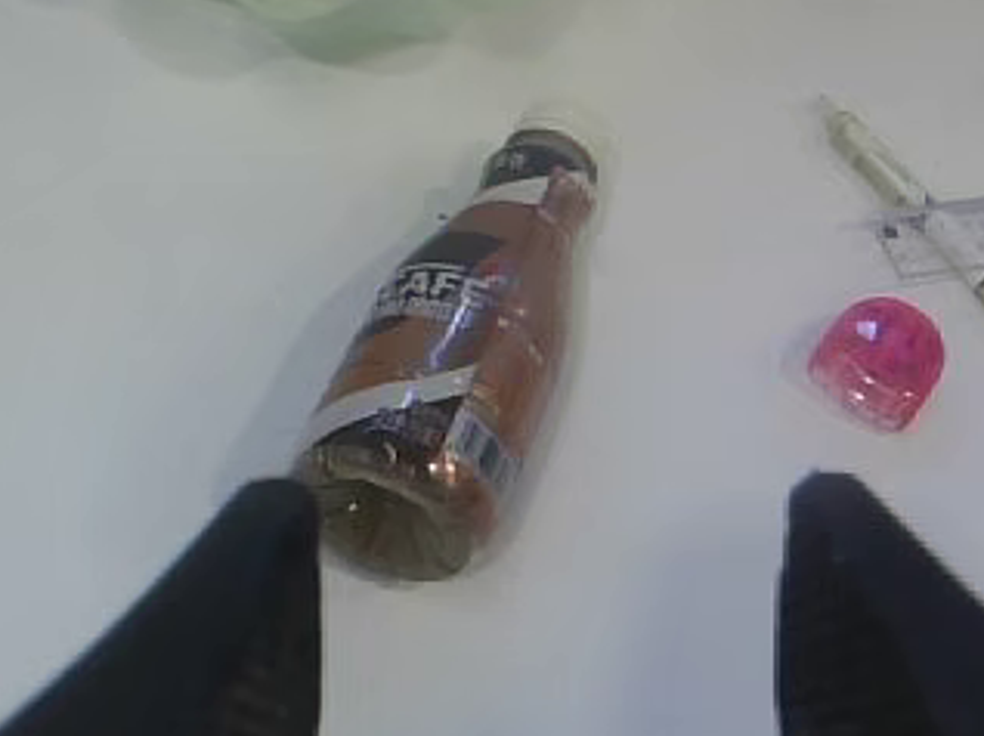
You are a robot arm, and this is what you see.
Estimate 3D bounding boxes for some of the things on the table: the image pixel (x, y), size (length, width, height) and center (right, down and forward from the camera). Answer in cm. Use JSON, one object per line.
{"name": "pink pencil sharpener", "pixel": [880, 360], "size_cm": [3.6, 3.3, 2.1], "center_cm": [12.3, -0.1, 48.5]}

